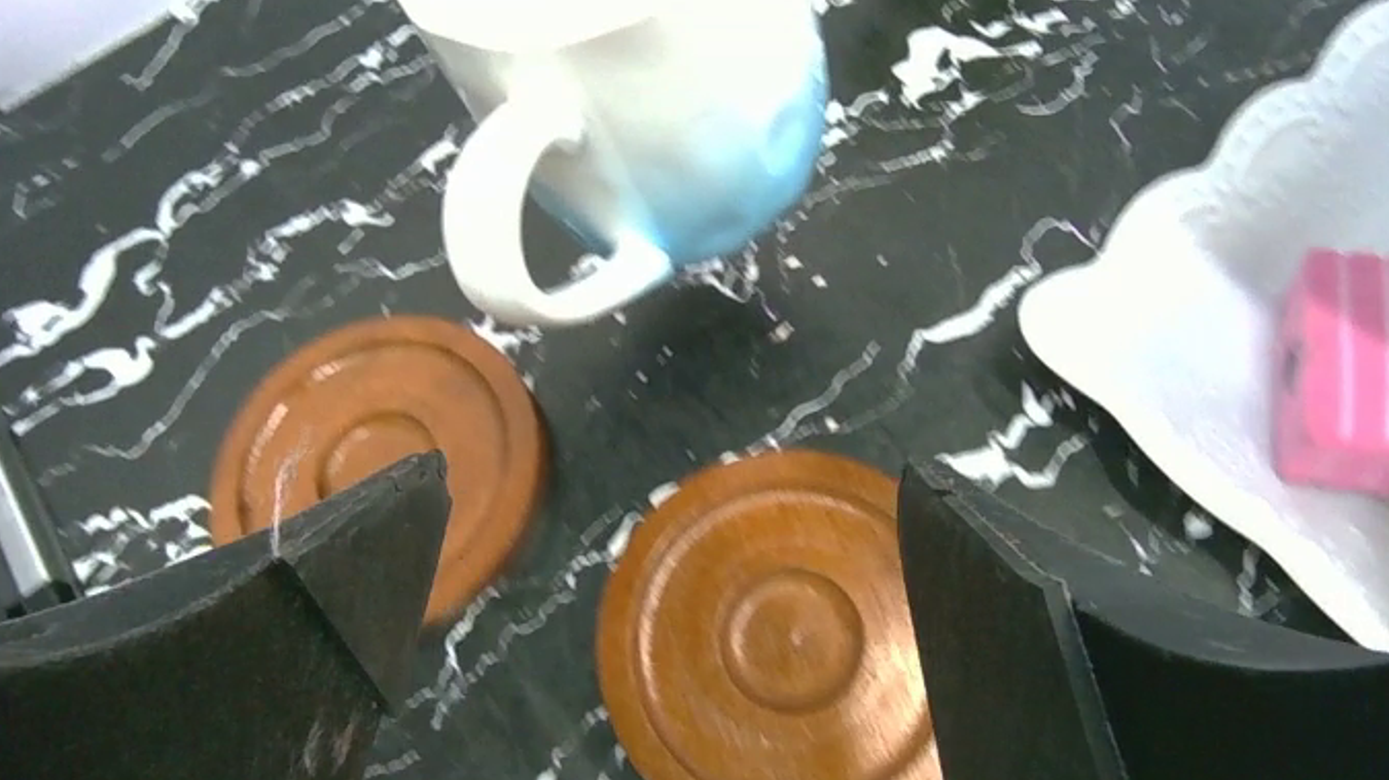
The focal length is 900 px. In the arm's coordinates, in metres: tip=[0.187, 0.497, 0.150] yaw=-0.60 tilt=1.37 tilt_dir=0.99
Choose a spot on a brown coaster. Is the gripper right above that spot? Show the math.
Brown coaster: pixel (398, 387)
Going straight down, the gripper lands at: (735, 629)
Error right in the picture ≈ -0.111 m
Error up in the picture ≈ 0.083 m
Picture right, in the arm's axes = (cos(yaw), sin(yaw)) = (cos(-0.60), sin(-0.60)) = (0.825, -0.565)
Picture up, in the arm's axes = (-sin(yaw), cos(yaw)) = (0.565, 0.825)
Move = error right × picture right + error up × picture up = -0.111 × (0.825, -0.565) + 0.083 × (0.565, 0.825) = (-0.045, 0.131) m
New position = tip + move = (0.187, 0.497) + (-0.045, 0.131) = (0.142, 0.628) m
Length of the move = √((-0.045)² + 0.131²) = 0.139 m
Lined up (within 0.02 m)? 0.139 ≥ 0.02, so no
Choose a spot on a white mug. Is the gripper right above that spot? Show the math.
White mug: pixel (682, 42)
Going straight down, the gripper lands at: (735, 629)
Error right in the picture ≈ 0.007 m, ignoring height (the point only appears left of the landing spot because of the viewpoint)
Error up in the picture ≈ 0.077 m
Picture right, in the arm's axes = (cos(yaw), sin(yaw)) = (cos(-0.60), sin(-0.60)) = (0.825, -0.565)
Picture up, in the arm's axes = (-sin(yaw), cos(yaw)) = (0.565, 0.825)
Move = error right × picture right + error up × picture up = 0.007 × (0.825, -0.565) + 0.077 × (0.565, 0.825) = (0.049, 0.060) m
New position = tip + move = (0.187, 0.497) + (0.049, 0.060) = (0.236, 0.557) m
Length of the move = √(0.049² + 0.060²) = 0.077 m
Lined up (within 0.02 m)? 0.077 ≥ 0.02, so no
